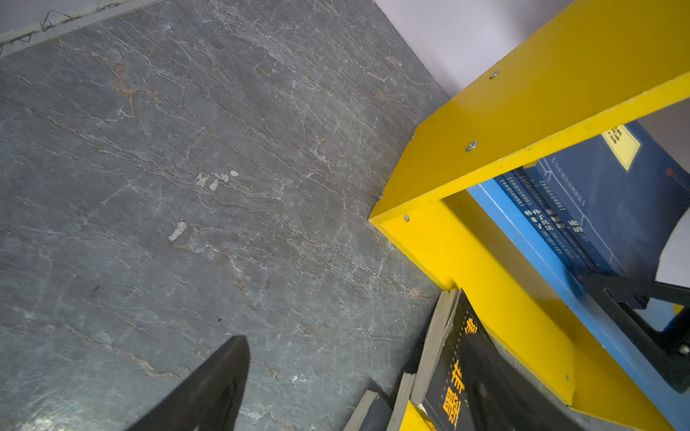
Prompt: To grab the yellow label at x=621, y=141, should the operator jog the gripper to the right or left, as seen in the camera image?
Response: right

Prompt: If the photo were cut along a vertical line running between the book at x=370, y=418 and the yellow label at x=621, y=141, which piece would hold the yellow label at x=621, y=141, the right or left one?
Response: right

